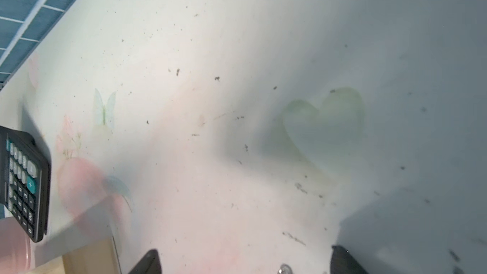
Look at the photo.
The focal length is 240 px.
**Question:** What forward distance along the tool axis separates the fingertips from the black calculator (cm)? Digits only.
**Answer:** 20.9

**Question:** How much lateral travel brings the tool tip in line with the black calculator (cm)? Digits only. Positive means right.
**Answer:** -31.4

